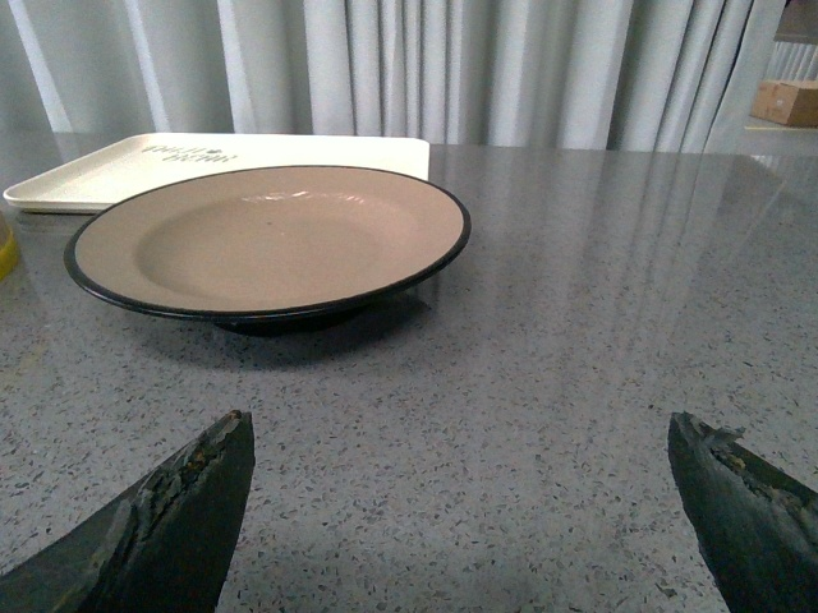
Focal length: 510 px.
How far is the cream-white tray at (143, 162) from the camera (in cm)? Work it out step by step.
Physical span ≈ 44.1 cm
Edges: (21, 183), (426, 142)
Span in pixels = √((426 − 21)² + (183 − 142)²) = 407 px
Distance = focal length × physical span ÷ span in pixels = 510 × 44.1 ÷ 407 = 55.3 cm
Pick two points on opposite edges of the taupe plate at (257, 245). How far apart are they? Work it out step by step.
Physical span ≈ 21.2 cm
Edges: (65, 263), (469, 226)
Span in pixels = √((469 − 65)² + (263 − 226)²) = 406 px
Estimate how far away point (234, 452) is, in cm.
8.9
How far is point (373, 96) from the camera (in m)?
0.668
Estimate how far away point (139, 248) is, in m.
0.300
